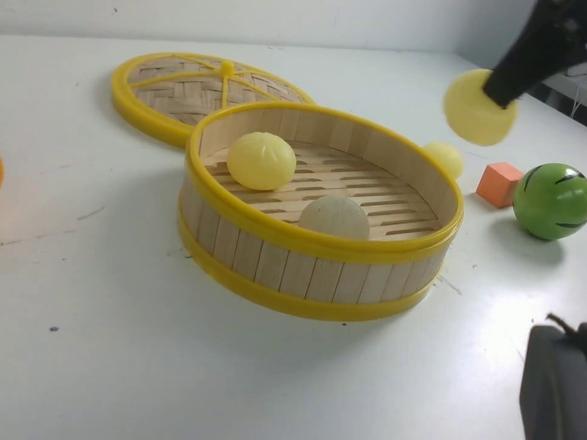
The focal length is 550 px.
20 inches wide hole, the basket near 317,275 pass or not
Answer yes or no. yes
